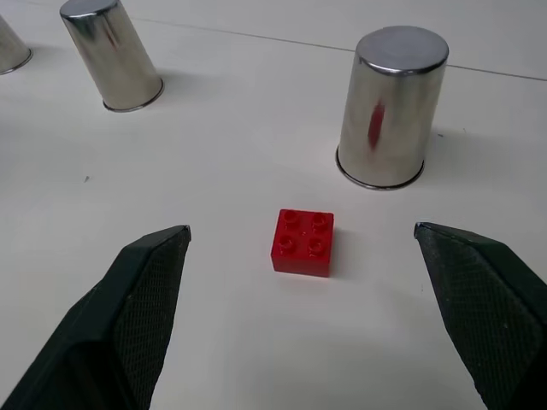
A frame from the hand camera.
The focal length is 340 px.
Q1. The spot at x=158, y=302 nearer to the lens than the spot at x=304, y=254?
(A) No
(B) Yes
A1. (B)

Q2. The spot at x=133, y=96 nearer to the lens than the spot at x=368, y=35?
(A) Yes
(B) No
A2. (B)

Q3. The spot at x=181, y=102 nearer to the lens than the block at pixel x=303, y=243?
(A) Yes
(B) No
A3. (B)

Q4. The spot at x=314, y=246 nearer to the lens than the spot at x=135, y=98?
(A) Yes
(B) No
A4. (A)

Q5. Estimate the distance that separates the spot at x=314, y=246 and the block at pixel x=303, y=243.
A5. 0.006 m

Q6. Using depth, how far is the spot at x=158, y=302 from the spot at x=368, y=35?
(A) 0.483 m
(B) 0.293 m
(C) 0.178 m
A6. (C)

